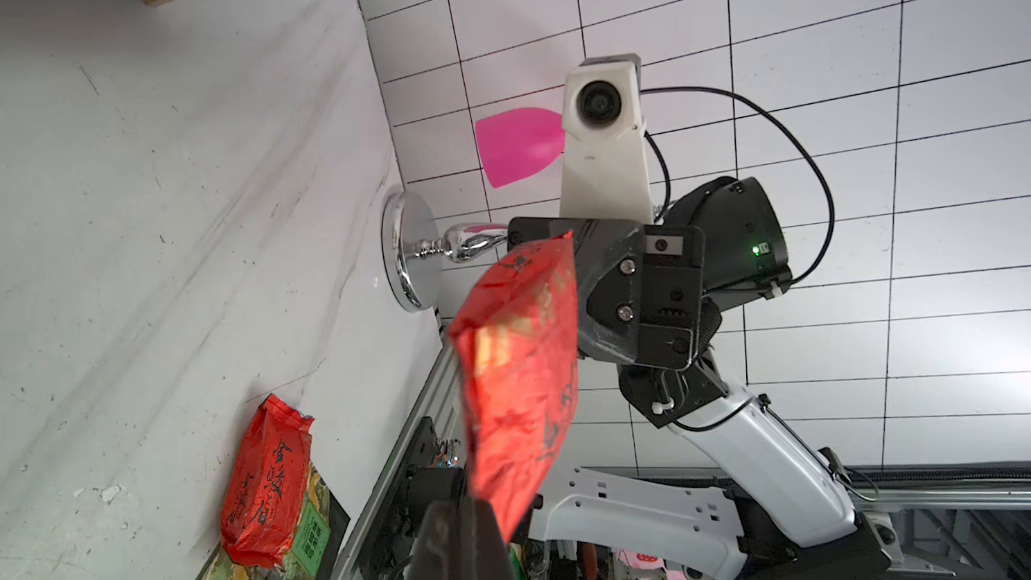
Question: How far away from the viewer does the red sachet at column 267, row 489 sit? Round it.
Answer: 30 cm.

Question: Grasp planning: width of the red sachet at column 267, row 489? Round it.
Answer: 5 cm.

